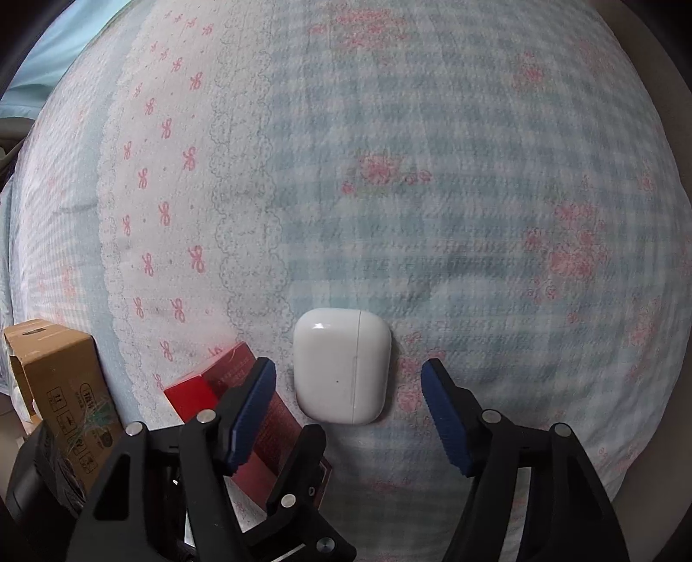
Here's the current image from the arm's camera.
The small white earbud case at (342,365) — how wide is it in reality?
Approx. 4.3 cm
